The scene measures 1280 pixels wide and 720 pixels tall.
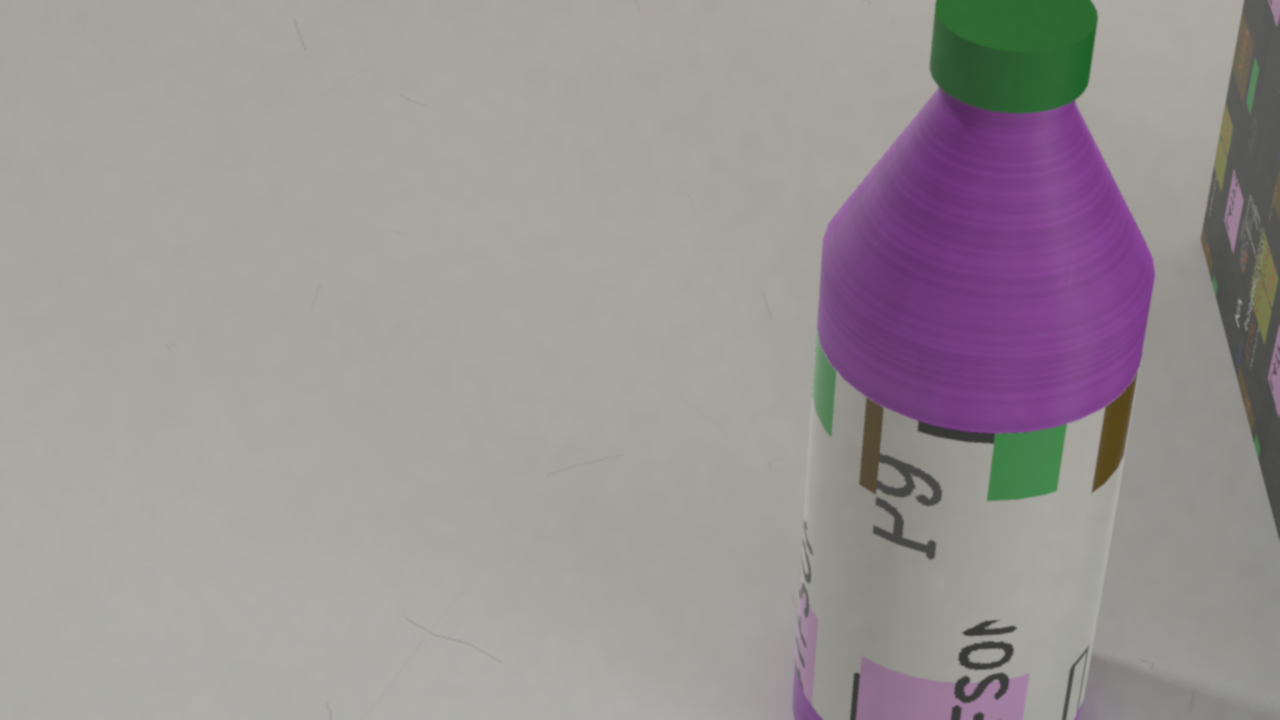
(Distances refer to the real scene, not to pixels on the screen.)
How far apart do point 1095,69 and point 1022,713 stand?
0.325 meters

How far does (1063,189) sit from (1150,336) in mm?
231

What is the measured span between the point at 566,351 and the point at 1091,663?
0.573 ft

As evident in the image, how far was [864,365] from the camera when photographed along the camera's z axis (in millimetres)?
472

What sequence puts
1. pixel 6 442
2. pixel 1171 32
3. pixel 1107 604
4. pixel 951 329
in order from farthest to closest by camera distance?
pixel 1171 32 > pixel 6 442 > pixel 1107 604 > pixel 951 329

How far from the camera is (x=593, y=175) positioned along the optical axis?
0.736 meters

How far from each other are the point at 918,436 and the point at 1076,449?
0.104ft

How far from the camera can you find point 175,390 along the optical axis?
652mm

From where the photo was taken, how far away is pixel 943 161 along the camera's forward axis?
0.455 m

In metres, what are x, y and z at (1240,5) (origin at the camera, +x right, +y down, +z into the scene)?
(0.204, -0.120, 0.822)

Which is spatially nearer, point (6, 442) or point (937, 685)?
point (937, 685)

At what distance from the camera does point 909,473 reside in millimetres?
479

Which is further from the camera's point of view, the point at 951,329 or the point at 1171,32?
the point at 1171,32

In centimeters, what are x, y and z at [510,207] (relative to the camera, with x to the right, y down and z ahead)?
(-3.9, -4.6, 72.2)

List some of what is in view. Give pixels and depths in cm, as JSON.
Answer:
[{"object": "bottle", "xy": [972, 390], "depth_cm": 46.1}]

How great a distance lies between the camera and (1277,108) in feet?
2.034

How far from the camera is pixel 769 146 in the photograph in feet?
2.460

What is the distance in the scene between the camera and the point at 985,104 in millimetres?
444
